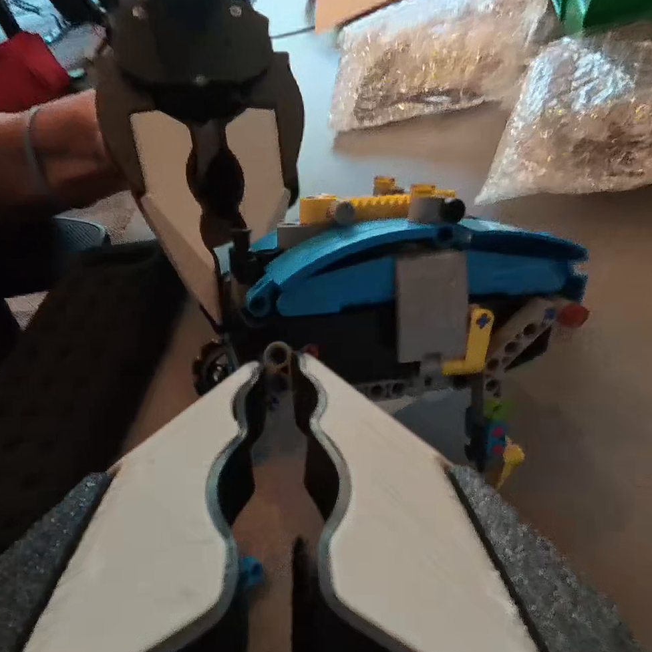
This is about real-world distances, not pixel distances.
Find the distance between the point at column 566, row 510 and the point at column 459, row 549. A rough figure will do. Approximately 15 centimetres.
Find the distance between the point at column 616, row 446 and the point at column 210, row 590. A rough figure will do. Approximately 20 centimetres.
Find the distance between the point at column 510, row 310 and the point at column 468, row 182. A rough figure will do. Approximately 20 centimetres.
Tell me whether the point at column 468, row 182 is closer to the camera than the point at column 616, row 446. No
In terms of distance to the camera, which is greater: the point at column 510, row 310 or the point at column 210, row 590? The point at column 510, row 310 is more distant.
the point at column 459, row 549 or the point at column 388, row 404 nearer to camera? The point at column 459, row 549 is in front.
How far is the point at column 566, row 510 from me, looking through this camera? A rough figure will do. It's roughly 21 centimetres from the lens.
